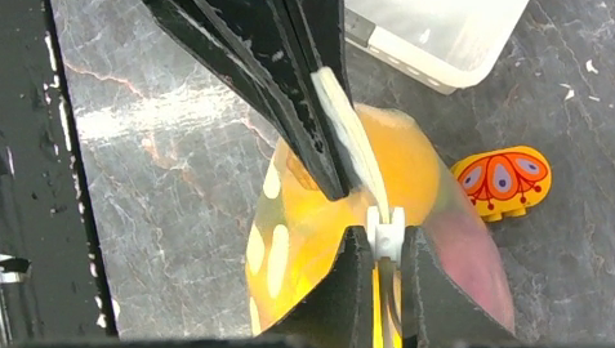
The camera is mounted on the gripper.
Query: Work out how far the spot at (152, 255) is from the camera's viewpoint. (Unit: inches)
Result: The camera is 15.1 in from the spot at (152, 255).
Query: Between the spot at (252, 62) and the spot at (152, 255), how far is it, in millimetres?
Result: roughly 282 mm
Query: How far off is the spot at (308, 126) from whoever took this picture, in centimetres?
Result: About 14.1 cm from the camera.
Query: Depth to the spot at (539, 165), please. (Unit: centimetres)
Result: Estimated at 33.1 cm.
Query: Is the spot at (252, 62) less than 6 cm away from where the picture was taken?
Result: no
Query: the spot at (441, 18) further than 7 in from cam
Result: yes
